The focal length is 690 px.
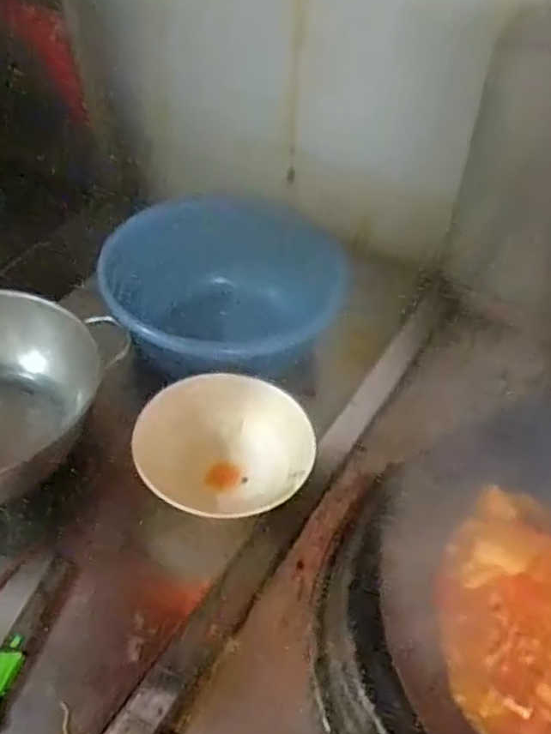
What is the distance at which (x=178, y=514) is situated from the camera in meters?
0.774

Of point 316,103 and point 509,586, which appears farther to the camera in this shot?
point 316,103

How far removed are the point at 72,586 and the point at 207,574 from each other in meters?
0.153

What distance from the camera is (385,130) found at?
1.287 meters

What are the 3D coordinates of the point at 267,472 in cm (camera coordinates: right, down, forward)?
(-1.1, 13.2, 84.4)

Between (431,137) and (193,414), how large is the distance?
743 millimetres

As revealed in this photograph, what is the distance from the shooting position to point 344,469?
928 millimetres

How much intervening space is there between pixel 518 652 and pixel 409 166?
920 mm

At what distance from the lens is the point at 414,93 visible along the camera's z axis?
4.162 feet

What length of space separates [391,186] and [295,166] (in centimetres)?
18.1

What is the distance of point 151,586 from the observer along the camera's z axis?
0.741 m

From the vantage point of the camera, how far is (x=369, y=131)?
128.1 centimetres

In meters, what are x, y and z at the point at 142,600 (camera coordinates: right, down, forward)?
(-0.149, 0.261, 0.732)

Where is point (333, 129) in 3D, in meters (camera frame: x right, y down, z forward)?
(0.096, -0.405, 1.253)

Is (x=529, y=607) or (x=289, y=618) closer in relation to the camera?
(x=529, y=607)

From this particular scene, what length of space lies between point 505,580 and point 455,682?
4.62 inches

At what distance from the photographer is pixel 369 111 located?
126.4 cm

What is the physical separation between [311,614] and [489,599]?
0.689 feet

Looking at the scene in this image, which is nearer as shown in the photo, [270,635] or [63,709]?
[63,709]

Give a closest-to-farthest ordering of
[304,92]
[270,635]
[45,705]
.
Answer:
[45,705] < [270,635] < [304,92]

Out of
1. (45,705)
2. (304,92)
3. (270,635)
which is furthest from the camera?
(304,92)

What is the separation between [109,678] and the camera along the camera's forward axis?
2.232 feet

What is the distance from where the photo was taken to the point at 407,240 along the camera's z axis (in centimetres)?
136.1
